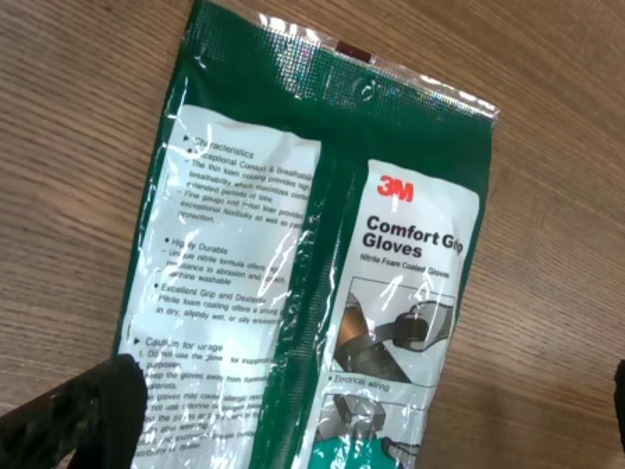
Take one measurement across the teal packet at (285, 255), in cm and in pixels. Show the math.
True size ≈ 13.2 cm
Opposite edges: (138, 221), (460, 297)
Apparent size = √((460 - 138)² + (297 - 221)²) = 331 px
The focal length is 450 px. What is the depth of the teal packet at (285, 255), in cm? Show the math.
Distance = focal length × true size / apparent size = 450 × 13.2 / 331 = 17.9 cm
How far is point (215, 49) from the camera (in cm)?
16.6
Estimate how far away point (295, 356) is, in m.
0.17
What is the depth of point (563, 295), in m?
0.25
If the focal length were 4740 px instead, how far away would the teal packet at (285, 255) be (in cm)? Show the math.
Distance = focal length × true size / apparent size = 4740 × 13.2 / 331 = 189.0 cm
